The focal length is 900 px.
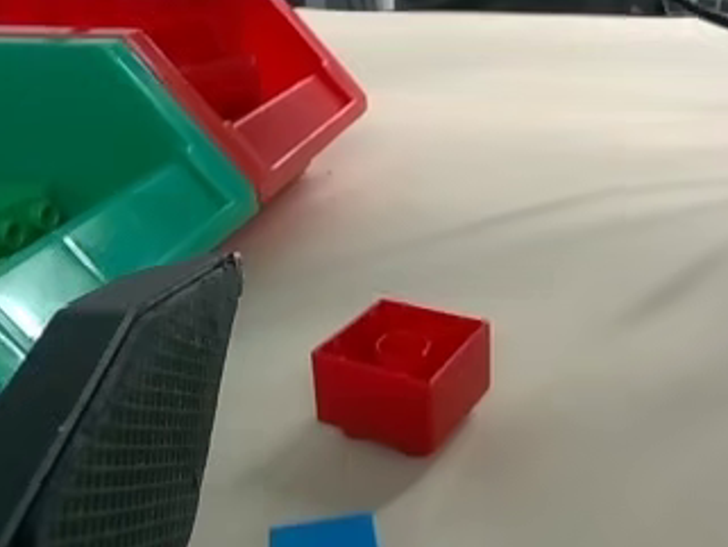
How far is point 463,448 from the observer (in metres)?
0.217

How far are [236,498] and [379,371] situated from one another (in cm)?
4.2

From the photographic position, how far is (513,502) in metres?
0.198

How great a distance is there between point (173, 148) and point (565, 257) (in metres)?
0.137

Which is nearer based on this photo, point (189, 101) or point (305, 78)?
point (189, 101)

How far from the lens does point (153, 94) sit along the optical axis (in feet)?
0.935

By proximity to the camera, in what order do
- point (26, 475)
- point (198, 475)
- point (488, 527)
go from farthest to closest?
point (488, 527) → point (198, 475) → point (26, 475)

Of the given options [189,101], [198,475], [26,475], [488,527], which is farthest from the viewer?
[189,101]

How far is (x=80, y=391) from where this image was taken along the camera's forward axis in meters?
0.069

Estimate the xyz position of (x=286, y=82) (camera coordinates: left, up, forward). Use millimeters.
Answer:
(34, 85, 398)

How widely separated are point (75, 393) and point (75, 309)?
1.3 centimetres

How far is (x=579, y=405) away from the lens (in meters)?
0.228

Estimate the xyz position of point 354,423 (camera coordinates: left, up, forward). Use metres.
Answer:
(0.002, -0.036, 0.220)

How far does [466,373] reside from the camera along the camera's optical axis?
0.710 ft

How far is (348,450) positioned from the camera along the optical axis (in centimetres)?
22.0

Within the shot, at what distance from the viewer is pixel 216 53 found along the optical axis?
16.03 inches

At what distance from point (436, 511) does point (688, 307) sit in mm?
121

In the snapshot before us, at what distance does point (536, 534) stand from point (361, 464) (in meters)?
0.047

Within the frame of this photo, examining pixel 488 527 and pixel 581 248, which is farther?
pixel 581 248

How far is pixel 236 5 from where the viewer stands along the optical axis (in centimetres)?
39.6

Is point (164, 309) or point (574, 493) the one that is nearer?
point (164, 309)

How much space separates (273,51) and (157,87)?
0.389ft

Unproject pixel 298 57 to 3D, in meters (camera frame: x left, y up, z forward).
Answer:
(0.029, 0.094, 0.393)
